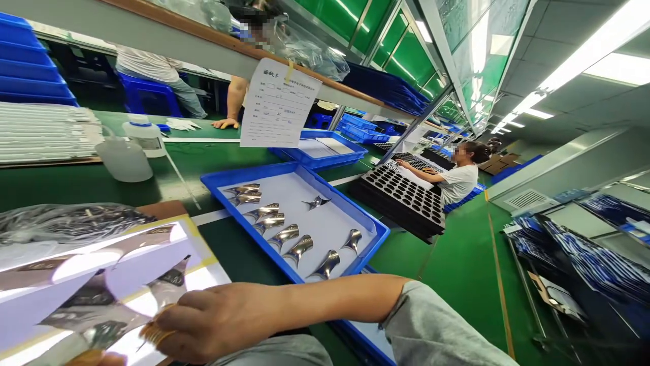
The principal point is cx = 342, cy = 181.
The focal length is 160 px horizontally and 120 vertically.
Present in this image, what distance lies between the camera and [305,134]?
1115 mm

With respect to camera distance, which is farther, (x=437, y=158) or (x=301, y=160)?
(x=437, y=158)

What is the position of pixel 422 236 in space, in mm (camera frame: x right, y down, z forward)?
(372, 338, 754)

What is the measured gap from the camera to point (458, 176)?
52.46 inches

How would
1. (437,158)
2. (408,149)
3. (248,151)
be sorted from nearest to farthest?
(248,151) → (408,149) → (437,158)

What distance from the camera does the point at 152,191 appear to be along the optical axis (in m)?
0.532

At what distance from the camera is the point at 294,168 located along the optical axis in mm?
761

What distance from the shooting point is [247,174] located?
2.009ft

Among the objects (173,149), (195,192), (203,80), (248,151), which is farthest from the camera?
(203,80)

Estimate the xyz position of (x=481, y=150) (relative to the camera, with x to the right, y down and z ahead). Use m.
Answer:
(1.087, -0.324, 1.268)

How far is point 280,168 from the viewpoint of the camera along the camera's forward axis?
2.342 feet

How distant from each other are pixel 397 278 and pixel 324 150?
90.7 cm

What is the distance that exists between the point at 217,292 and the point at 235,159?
2.580ft

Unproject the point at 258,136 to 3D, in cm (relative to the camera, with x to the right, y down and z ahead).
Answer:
(-18.5, -13.0, 35.6)

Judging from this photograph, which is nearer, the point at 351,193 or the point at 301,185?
the point at 301,185

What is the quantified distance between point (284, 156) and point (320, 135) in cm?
49.3

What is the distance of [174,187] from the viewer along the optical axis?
53.2cm

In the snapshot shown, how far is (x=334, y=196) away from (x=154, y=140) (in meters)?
0.665

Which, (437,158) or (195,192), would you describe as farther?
(437,158)

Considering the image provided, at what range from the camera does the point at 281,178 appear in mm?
691

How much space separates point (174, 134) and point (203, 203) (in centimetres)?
56.9

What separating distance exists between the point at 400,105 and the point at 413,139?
1.353ft

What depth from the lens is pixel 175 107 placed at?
1755mm
